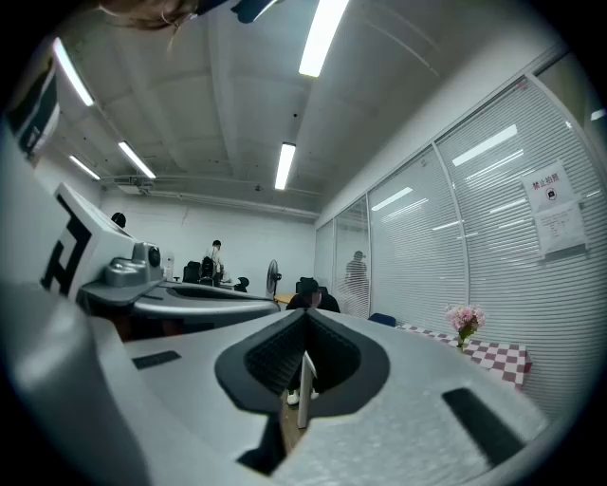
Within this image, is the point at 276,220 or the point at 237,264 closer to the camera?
the point at 237,264

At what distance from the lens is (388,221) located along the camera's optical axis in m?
1.540

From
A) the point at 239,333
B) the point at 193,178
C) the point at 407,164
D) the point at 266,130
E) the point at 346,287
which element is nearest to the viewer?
the point at 239,333

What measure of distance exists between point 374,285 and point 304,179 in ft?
10.797

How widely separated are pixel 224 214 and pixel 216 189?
32.21 inches

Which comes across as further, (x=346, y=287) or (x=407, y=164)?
(x=346, y=287)

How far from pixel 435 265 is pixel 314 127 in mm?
2858

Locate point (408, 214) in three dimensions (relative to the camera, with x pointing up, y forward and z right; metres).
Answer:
(0.248, 1.273, 1.050)

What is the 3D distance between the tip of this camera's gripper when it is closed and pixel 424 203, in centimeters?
153.0

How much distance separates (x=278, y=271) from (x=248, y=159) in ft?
9.811

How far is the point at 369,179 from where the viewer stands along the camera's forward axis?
1.951 m

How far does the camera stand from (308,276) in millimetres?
3840

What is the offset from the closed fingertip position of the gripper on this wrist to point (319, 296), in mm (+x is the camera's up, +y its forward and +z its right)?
(-546, 1293, 143)

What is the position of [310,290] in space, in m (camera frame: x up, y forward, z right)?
(-0.514, 1.342, 0.046)

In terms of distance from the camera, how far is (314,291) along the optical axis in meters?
1.346

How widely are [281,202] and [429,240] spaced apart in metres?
3.664

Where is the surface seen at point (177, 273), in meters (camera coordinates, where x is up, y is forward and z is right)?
(-0.948, 2.987, -3.403)

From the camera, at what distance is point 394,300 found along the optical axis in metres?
1.275

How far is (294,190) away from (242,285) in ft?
8.214

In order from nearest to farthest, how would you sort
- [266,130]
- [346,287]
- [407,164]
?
[407,164]
[346,287]
[266,130]

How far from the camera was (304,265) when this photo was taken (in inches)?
153.36

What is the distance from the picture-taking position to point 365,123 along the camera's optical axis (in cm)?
206.5

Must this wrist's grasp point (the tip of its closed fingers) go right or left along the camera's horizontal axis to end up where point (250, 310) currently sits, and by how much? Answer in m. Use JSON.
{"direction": "left", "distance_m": 0.029}

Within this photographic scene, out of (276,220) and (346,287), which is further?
(276,220)

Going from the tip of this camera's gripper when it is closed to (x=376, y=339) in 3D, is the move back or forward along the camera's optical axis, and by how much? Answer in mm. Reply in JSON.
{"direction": "back", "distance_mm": 48}

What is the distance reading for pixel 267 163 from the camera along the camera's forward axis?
11.031 ft

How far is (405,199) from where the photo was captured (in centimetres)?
131.8
